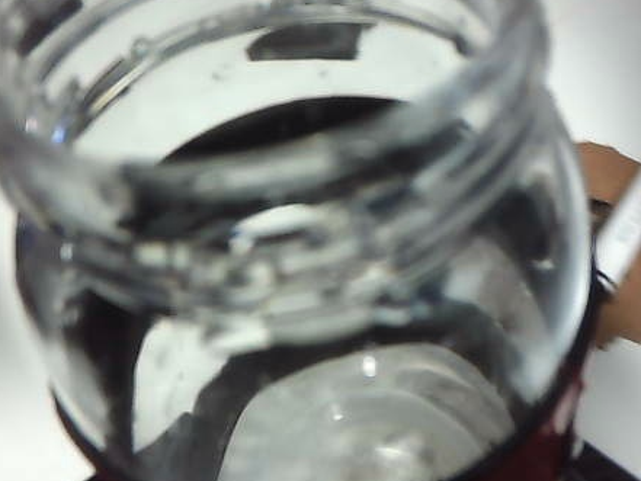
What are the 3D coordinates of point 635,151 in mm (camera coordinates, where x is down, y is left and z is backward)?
(-42, -149, -309)

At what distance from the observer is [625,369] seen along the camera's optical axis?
0.842 feet

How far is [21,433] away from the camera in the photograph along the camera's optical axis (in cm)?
28.7

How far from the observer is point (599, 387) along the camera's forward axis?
0.255 metres

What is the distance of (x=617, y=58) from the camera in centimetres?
33.2

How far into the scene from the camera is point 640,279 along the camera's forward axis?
0.886 ft

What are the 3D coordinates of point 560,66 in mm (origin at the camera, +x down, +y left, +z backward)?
(-88, -122, -334)

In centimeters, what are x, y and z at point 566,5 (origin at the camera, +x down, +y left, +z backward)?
(-12.6, -13.1, -35.2)

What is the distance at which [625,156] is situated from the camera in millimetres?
307

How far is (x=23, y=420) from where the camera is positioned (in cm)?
29.0

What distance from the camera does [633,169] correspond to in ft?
0.995

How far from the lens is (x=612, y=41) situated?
1.107 ft
